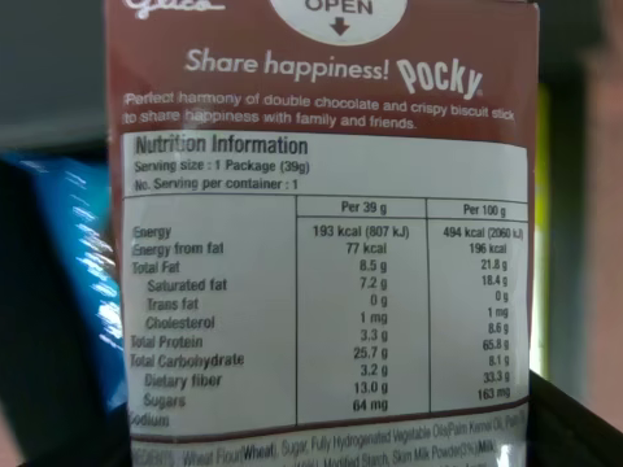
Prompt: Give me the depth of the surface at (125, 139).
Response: 6.4 centimeters.

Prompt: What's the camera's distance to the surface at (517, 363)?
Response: 6.7 centimeters.

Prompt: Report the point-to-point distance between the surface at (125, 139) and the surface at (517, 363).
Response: 7.0 centimeters.

